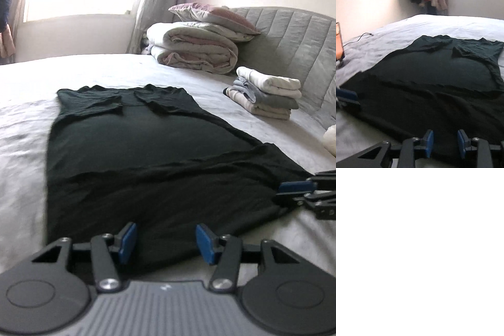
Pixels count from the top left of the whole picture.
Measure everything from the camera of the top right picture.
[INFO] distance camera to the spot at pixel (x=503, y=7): 172.5 cm
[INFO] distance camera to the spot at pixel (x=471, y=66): 28.7 cm
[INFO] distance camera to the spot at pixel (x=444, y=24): 89.0 cm
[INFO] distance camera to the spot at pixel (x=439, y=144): 13.2 cm
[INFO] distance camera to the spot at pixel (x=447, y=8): 233.5 cm
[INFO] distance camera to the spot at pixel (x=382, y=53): 48.8 cm
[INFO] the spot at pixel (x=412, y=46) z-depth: 48.5 cm
